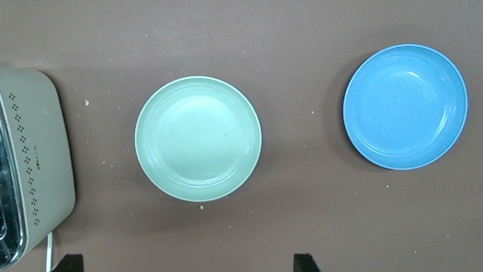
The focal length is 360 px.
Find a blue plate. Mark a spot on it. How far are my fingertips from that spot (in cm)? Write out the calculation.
Where the fingertips would meet: pixel (189, 261), depth ≈ 16.4 cm
Blue plate: pixel (406, 102), depth ≈ 57.1 cm
Forward = object depth - fingertip depth = 57.1 - 16.4 = 40.7 cm
Right of the fingertips ≈ 32.4 cm
Down from the fingertips ≈ -10.2 cm
Total distance = sqrt(forward^2 + right^2 + down^2) = sqrt(40.7^2 + 32.4^2 + (-10.2)^2) = 53.0 cm
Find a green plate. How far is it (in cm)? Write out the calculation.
Location: (197, 127)
Edges: (154, 94), (242, 183)
Size in the image = sqrt((242 - 154)^2 + (183 - 94)^2) = 125 px
Real size ≈ 19.8 cm
Distance from the camera = focal length * real size / size in the image = 360 * 19.8 / 125 = 57.0 cm
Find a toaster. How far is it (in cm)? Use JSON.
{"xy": [12, 105], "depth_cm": 42.5}
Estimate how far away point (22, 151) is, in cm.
43.0
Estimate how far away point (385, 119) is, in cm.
57.3
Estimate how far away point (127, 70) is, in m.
0.572
